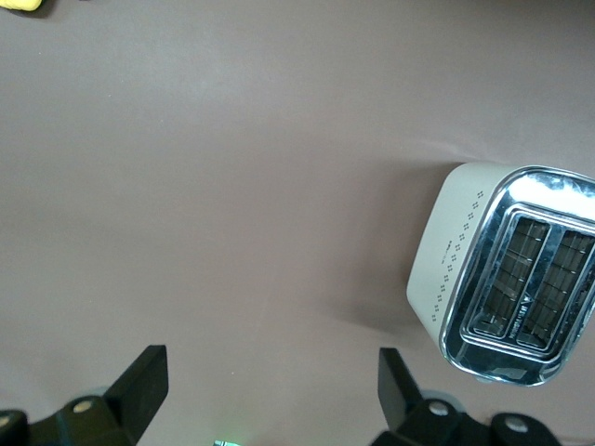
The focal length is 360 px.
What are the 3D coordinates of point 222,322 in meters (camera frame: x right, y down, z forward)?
(-0.131, 0.167, 0.610)

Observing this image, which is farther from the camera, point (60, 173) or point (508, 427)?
point (60, 173)

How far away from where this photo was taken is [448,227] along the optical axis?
0.467 m

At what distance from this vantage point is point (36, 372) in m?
0.640

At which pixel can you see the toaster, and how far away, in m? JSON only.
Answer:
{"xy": [506, 275], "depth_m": 0.421}

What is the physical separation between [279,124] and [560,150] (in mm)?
426

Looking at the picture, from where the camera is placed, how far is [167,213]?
22.71 inches

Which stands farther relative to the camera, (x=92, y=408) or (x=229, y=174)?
(x=229, y=174)

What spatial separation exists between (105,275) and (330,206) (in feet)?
1.289

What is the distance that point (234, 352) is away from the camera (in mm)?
620

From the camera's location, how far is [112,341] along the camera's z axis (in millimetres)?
624

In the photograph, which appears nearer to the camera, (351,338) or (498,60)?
(498,60)

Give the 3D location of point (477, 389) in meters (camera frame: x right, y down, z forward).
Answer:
(0.307, 0.286, 0.617)

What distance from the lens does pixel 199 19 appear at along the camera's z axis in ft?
1.707

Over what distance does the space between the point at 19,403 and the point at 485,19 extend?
1005 mm

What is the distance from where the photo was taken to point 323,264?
0.584 metres

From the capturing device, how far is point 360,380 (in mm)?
622

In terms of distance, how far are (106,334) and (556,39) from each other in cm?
84.5
